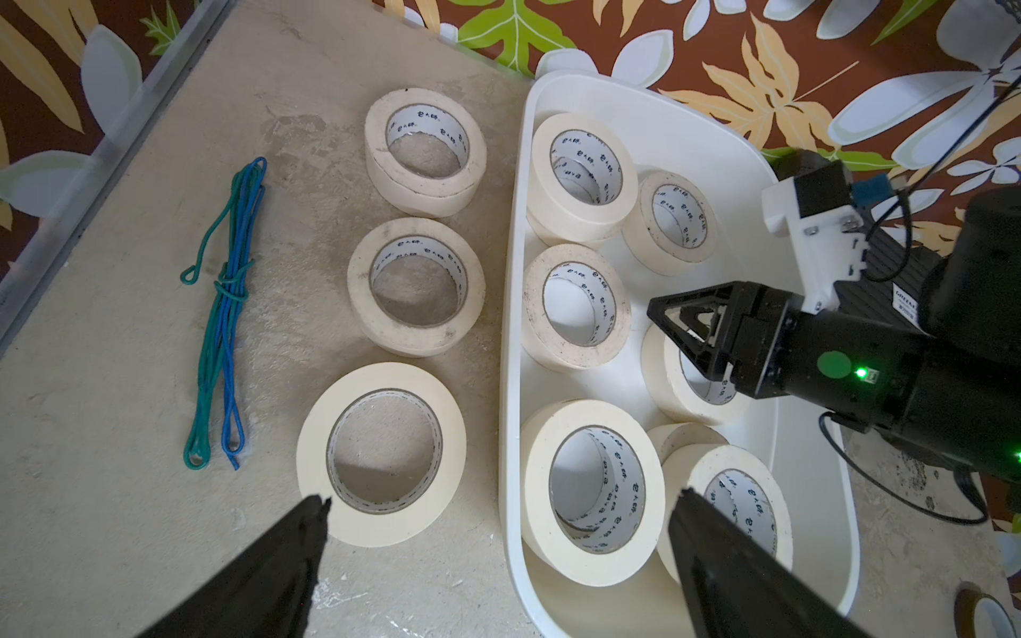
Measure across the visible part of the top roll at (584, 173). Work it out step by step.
True span ≈ 12.1 cm
Edges: (578, 242), (589, 118)
Span in pixels = √((589 - 578)² + (242 - 118)²) = 124 px
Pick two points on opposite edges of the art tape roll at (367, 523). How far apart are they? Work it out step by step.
True span ≈ 11.6 cm
Edges: (332, 384), (432, 521)
Span in pixels = √((432 - 332)² + (521 - 384)²) = 170 px
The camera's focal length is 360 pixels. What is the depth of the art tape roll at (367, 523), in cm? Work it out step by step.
Distance = focal length × true span / span in pixels = 360 × 11.6 / 170 = 24.6 cm
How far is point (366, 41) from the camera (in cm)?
39.8
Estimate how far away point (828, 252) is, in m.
0.232
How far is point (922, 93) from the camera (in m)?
0.432
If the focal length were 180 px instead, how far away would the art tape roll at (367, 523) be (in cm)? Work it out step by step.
Distance = focal length × true span / span in pixels = 180 × 11.6 / 170 = 12.3 cm
